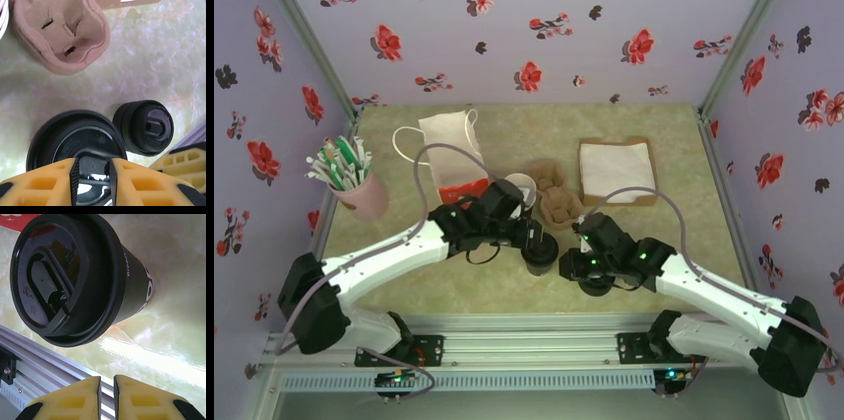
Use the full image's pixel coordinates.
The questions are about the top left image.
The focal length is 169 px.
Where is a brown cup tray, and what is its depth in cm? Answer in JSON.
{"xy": [83, 26], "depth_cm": 23.3}
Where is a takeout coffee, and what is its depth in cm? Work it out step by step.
Location: (144, 127)
Edge pixels: (132, 101), (159, 153)
Size in pixels = √((159 − 132)² + (153 − 101)²) = 59 px
Physical size ≈ 8.7 cm
Depth = focal length × physical size ÷ size in pixels = 169 × 8.7 ÷ 59 = 24.9 cm
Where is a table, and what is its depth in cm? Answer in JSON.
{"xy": [148, 51], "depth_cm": 34.4}
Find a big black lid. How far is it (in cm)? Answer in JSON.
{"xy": [47, 141], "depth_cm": 12.8}
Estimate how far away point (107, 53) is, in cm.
29.7
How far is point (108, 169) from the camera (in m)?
0.137
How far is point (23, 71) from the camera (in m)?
0.232
